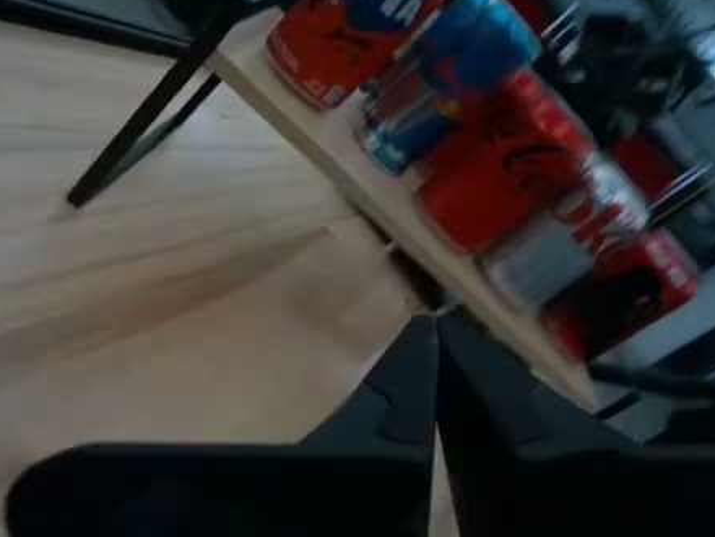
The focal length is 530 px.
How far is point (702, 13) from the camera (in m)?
2.76
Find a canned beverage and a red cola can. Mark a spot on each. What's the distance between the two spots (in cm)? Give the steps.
Canned beverage: pixel (556, 246), depth ~ 38.3 cm
Red cola can: pixel (506, 165), depth ~ 35.9 cm
Gap across the image ~ 6.9 cm
Depth gap = 38.3 - 35.9 = 2.4 cm
Distance = sqrt(gap across the image**2 + depth gap**2) = sqrt(6.9**2 + 2.4**2) = 7.3 cm
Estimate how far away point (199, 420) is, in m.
0.31
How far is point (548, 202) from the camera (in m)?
0.37
